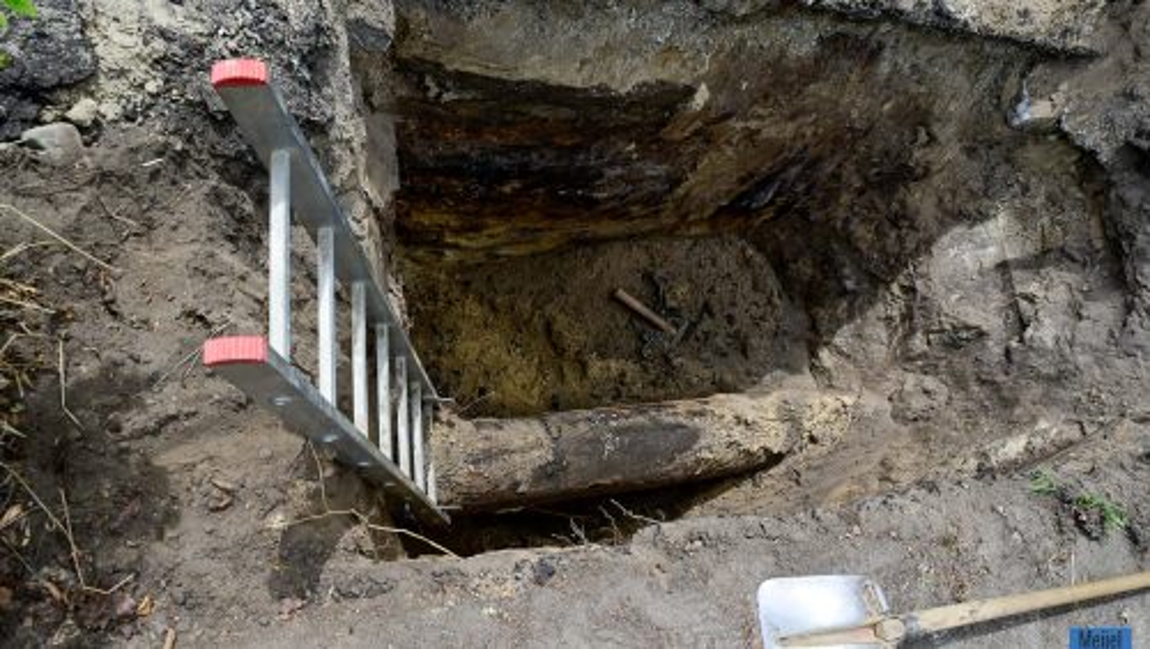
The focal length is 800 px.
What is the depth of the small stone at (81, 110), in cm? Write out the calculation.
Endpoints: (64, 115), (98, 115)
Actual size ~ 8.5 cm
Apparent size = 98 - 64 = 34 px
Distance from the camera = focal length * actual size / apparent size = 800 * 8.5 / 34 = 200.0 cm
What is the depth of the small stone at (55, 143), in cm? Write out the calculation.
Endpoints: (19, 140), (82, 141)
Actual size ~ 15.5 cm
Apparent size = sqrt((82 - 19)**2 + (141 - 140)**2) = 63 px
Distance from the camera = focal length * actual size / apparent size = 800 * 15.5 / 63 = 196.8 cm
